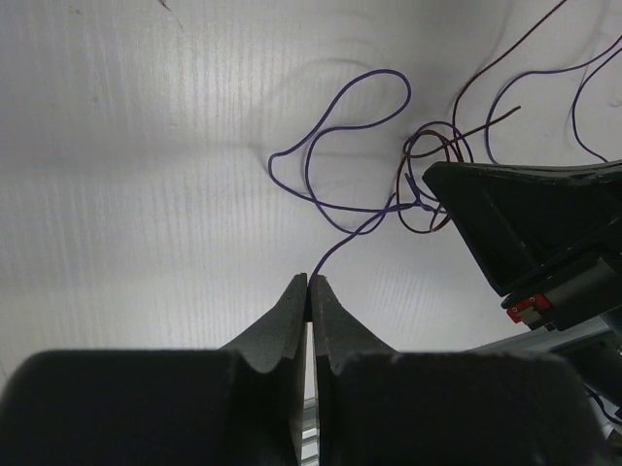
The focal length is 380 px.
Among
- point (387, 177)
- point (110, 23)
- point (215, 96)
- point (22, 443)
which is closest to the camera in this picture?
point (22, 443)

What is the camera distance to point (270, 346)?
0.079 m

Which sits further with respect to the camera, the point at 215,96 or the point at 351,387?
the point at 215,96

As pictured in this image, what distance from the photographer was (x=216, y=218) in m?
0.213

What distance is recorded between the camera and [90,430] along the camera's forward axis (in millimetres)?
30

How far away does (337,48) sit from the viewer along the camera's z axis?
19.6cm

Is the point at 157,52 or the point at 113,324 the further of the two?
the point at 113,324

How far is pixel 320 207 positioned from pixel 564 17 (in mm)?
211

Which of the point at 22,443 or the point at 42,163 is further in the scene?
the point at 42,163

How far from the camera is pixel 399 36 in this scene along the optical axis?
0.680ft

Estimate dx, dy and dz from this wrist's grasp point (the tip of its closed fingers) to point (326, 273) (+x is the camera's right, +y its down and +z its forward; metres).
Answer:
(0.018, 0.005, 0.115)

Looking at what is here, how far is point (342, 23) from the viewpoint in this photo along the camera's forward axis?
19.2 centimetres

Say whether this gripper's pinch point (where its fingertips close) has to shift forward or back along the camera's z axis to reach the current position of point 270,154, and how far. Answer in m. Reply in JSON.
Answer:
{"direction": "forward", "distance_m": 0.059}

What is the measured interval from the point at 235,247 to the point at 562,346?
0.484 meters

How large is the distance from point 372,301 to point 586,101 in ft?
0.775

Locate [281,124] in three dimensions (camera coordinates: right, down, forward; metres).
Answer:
(-0.011, -0.063, 0.203)

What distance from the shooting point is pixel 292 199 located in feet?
0.744

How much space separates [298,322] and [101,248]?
0.143 meters

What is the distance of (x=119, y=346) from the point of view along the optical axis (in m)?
0.224

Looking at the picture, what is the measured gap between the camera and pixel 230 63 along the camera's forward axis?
180mm

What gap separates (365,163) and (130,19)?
0.143 m

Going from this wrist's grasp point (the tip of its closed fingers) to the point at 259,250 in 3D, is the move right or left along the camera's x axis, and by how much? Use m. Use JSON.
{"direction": "left", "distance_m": 0.024}

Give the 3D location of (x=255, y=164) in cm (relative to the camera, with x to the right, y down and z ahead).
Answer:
(-2.5, -4.2, 20.7)

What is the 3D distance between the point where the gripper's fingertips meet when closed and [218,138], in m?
0.092

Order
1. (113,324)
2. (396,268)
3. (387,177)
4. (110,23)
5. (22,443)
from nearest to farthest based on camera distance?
(22,443) < (110,23) < (113,324) < (387,177) < (396,268)

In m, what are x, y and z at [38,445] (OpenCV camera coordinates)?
(-0.020, 0.016, 0.029)

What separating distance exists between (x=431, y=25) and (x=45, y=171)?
0.213 metres
